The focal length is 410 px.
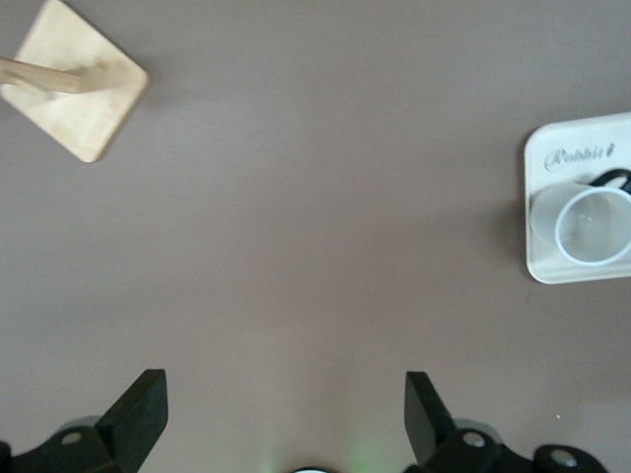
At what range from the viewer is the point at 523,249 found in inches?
22.85

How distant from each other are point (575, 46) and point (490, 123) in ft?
0.436

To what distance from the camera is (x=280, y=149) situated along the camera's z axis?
0.571 meters

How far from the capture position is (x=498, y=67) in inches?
20.66

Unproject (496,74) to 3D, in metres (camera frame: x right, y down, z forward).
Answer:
(0.235, -0.211, 0.527)

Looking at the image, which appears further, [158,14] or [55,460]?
[158,14]

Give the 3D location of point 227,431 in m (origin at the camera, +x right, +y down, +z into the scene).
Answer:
(-0.153, 0.339, 0.694)

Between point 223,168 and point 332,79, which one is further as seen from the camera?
point 223,168

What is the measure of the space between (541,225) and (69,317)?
0.734m

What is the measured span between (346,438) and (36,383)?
1.809 ft

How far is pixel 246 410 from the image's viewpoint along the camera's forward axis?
680 millimetres

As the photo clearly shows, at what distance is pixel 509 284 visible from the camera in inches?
23.37

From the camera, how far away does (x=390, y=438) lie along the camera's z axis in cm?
67.2

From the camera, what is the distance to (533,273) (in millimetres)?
576

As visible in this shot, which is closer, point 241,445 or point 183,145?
point 183,145

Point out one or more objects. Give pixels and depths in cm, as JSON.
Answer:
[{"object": "cup", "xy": [597, 223], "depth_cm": 54.3}, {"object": "tray", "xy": [559, 158], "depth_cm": 54.5}]

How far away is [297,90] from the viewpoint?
21.67 inches

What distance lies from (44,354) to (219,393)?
31.2cm
